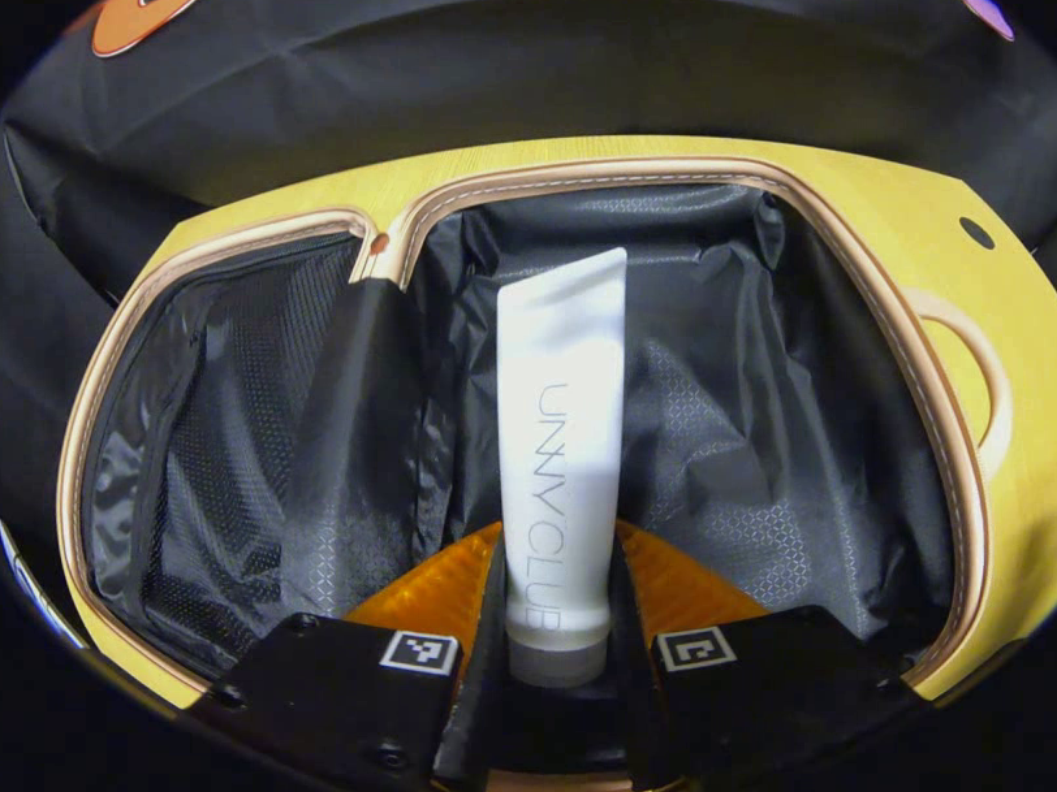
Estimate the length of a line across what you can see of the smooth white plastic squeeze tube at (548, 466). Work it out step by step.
Physical span ≈ 3.1 cm
Edge pixels: (501, 466), (620, 468)
Apparent span = √((620 - 501)² + (468 - 466)²) = 119 px
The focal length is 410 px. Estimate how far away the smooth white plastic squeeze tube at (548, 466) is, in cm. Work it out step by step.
Depth = focal length · physical span / apparent span = 410 · 3.1 / 119 = 10.7 cm
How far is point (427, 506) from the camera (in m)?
0.15
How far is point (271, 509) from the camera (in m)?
0.13
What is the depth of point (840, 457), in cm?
15.1
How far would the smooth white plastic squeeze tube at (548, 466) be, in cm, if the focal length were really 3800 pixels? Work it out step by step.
Depth = focal length · physical span / apparent span = 3800 · 3.1 / 119 = 99.0 cm
